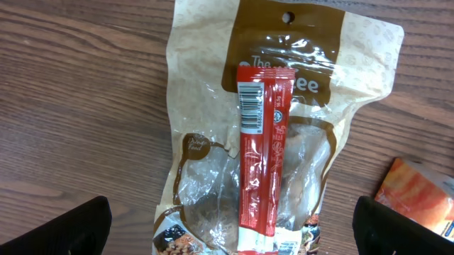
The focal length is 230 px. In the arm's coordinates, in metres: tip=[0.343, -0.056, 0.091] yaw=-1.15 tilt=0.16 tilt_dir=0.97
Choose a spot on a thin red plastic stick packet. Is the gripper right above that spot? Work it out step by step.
Thin red plastic stick packet: pixel (265, 83)
Going straight down, the gripper lands at: (234, 144)
Gap right in the image ~ 0.018 m
Gap up in the image ~ 0.043 m
Image right, in the arm's axes = (cos(yaw), sin(yaw)) = (cos(-1.15), sin(-1.15)) = (0.408, -0.913)
Image up, in the arm's axes = (-sin(yaw), cos(yaw)) = (0.913, 0.408)
Move = gap right * image right + gap up * image up = 0.018 * (0.408, -0.913) + 0.043 * (0.913, 0.408) = (0.047, 0.001) m
Target = tip + move = (0.343, -0.056) + (0.047, 0.001) = (0.390, -0.055) m
Distance to move = sqrt(0.047**2 + 0.001**2) = 0.047 m
Lined up (within 0.02 m)? 0.047 >= 0.02, so no
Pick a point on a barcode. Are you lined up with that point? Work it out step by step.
Barcode: pixel (250, 88)
Going straight down, the gripper lands at: (234, 144)
Gap right in the image ~ 0.009 m
Gap up in the image ~ 0.041 m
Image right, in the arm's axes = (cos(yaw), sin(yaw)) = (cos(-1.15), sin(-1.15)) = (0.408, -0.913)
Image up, in the arm's axes = (-sin(yaw), cos(yaw)) = (0.913, 0.408)
Move = gap right * image right + gap up * image up = 0.009 * (0.408, -0.913) + 0.041 * (0.913, 0.408) = (0.041, 0.009) m
Target = tip + move = (0.343, -0.056) + (0.041, 0.009) = (0.384, -0.047) m
Distance to move = sqrt(0.041**2 + 0.009**2) = 0.042 m
Lined up (within 0.02 m)? 0.042 >= 0.02, so no
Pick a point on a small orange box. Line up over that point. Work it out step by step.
Small orange box: pixel (416, 188)
Going straight down, the gripper lands at: (234, 144)
Gap right in the image ~ 0.126 m
Gap up in the image ~ -0.026 m
Image right, in the arm's axes = (cos(yaw), sin(yaw)) = (cos(-1.15), sin(-1.15)) = (0.408, -0.913)
Image up, in the arm's axes = (-sin(yaw), cos(yaw)) = (0.913, 0.408)
Move = gap right * image right + gap up * image up = 0.126 * (0.408, -0.913) + (-0.026) * (0.913, 0.408) = (0.028, -0.126) m
Target = tip + move = (0.343, -0.056) + (0.028, -0.126) = (0.371, -0.182) m
Distance to move = sqrt(0.028**2 + (-0.126)**2) = 0.129 m
Already lined up (within 0.02 m)? 0.129 >= 0.02, so no
